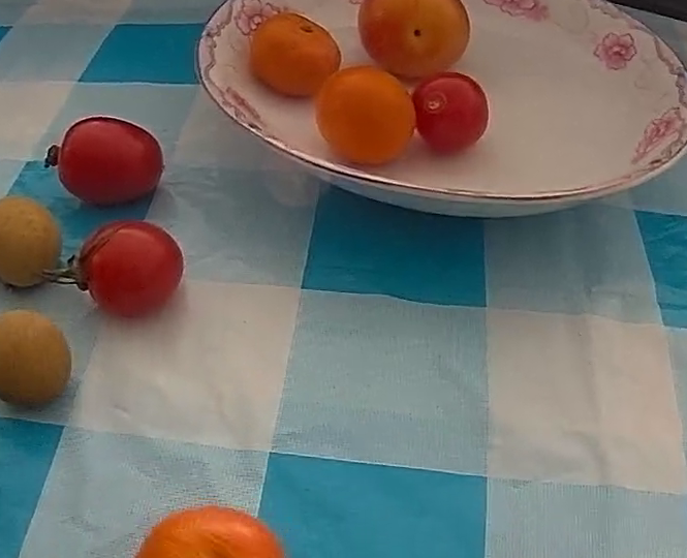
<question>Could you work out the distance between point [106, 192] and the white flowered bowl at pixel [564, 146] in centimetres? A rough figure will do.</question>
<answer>16</answer>
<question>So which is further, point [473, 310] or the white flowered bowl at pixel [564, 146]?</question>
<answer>white flowered bowl at pixel [564, 146]</answer>
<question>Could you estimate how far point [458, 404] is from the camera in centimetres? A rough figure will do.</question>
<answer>20</answer>
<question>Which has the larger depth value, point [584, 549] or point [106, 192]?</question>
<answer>point [106, 192]</answer>
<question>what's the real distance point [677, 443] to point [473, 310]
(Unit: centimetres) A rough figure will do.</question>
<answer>7</answer>
